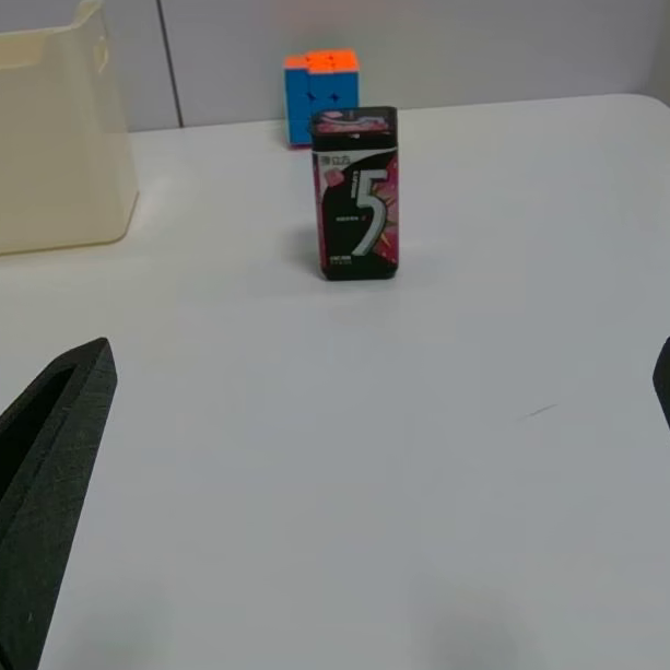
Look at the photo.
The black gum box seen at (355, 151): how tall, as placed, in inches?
3.2 inches.
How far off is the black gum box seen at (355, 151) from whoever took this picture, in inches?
13.3 inches.
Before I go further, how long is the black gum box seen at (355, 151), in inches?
3.3 inches.
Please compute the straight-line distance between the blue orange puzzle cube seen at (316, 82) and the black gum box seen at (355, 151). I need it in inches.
8.4 inches.
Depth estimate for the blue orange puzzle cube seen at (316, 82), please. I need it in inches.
20.4 inches.
